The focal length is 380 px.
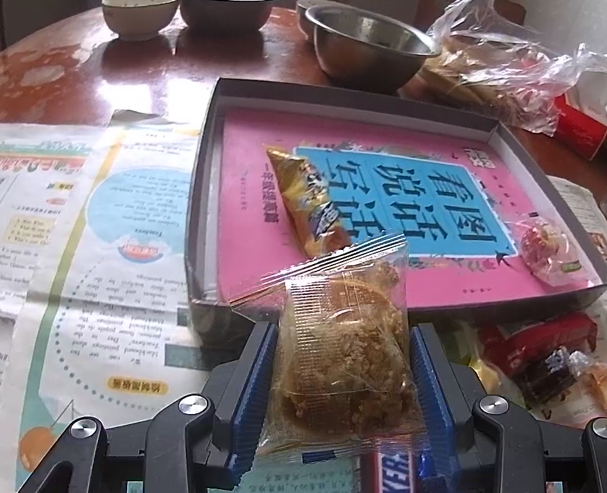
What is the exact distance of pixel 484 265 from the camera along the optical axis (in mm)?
251

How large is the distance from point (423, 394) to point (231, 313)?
94mm

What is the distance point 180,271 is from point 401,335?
0.148m

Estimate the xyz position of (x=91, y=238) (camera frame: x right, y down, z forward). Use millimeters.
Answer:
(-135, -4, 215)

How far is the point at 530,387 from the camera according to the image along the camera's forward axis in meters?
0.191

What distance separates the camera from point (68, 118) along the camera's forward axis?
0.294 metres

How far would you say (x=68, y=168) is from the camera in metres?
0.253

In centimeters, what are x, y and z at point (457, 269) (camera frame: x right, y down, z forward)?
(10.4, 1.6, 24.3)

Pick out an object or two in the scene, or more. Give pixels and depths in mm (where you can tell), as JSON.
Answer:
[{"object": "brown crumbly cake", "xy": [344, 355], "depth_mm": 98}, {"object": "orange snack packet", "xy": [309, 199], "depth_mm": 221}, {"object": "red packet", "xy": [541, 341], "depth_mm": 197}, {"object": "grey tray", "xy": [198, 206]}, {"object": "white bowl", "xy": [139, 8], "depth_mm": 375}]

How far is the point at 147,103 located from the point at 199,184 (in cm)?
16.9

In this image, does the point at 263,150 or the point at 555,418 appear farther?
the point at 263,150

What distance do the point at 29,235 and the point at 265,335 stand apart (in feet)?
0.660

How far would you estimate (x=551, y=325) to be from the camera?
0.204 metres

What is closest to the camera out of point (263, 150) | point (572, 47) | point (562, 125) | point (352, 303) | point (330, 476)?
point (352, 303)

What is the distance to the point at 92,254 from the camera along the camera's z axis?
0.207 m

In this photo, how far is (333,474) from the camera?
155 millimetres

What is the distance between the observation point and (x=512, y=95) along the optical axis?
1.374 ft

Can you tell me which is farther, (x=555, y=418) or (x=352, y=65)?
(x=352, y=65)
